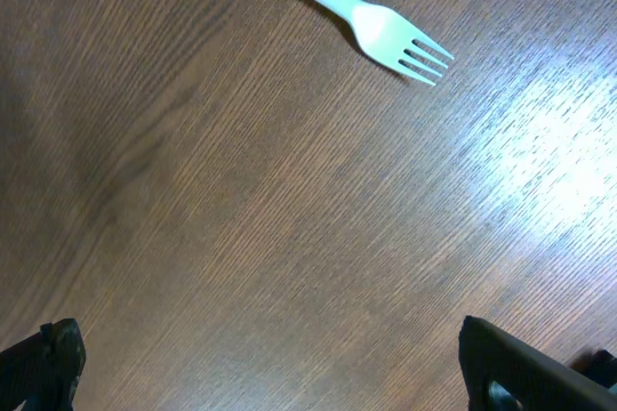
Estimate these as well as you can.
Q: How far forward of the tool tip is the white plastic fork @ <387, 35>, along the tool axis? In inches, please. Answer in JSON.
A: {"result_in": 6.0}
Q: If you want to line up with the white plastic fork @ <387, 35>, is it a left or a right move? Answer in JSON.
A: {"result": "right"}
